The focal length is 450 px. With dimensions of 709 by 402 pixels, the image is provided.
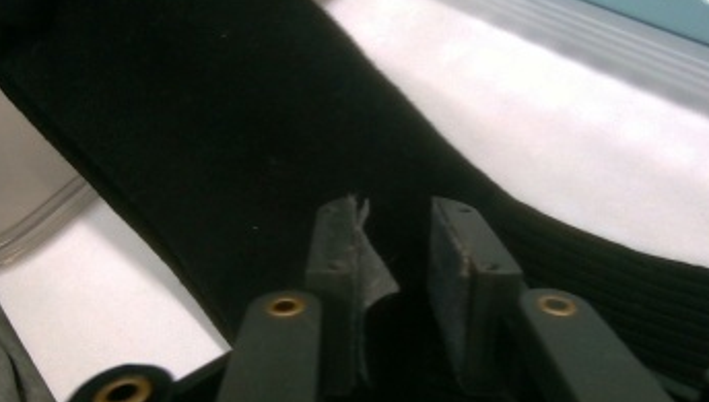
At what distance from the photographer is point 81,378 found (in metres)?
0.142

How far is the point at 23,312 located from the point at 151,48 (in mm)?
106

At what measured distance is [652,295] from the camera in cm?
11.9

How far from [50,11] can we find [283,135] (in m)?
0.074

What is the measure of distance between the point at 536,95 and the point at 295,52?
0.342 feet

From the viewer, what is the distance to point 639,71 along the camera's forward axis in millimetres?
172

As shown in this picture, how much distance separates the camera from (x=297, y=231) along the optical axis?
10.8 centimetres

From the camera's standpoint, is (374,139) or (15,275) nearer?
(374,139)

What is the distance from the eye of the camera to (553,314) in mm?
65

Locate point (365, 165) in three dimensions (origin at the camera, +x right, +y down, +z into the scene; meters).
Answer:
(0.003, -0.009, 0.111)

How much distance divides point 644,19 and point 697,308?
0.392 feet

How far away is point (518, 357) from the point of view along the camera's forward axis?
0.066 metres

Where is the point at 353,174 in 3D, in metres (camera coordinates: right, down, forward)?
(0.000, -0.007, 0.110)

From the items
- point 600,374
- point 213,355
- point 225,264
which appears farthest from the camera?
point 213,355

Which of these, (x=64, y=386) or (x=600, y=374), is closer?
(x=600, y=374)

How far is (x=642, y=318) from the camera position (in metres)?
0.108

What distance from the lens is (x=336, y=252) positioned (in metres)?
0.078

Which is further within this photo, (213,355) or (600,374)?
(213,355)

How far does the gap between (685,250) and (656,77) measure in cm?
7.1

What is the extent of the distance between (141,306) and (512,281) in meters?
0.129

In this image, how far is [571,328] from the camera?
61mm

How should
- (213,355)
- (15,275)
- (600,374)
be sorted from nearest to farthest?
(600,374) < (213,355) < (15,275)

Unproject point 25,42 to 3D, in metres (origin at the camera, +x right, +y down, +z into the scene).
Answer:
(-0.091, -0.044, 0.123)
